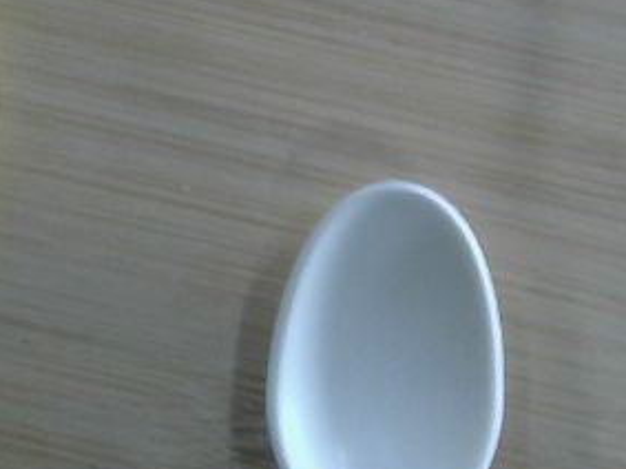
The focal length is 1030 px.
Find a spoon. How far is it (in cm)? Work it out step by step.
Pixel: (385, 390)
Opposite edges: (268, 412), (501, 412)
Apparent size = 501 − 268 = 233 px
Actual size ≈ 3.4 cm
Depth = focal length × actual size ÷ apparent size = 1030 × 3.4 ÷ 233 = 15.0 cm
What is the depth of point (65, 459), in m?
0.16
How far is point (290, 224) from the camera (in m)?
0.16
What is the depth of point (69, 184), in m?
0.16
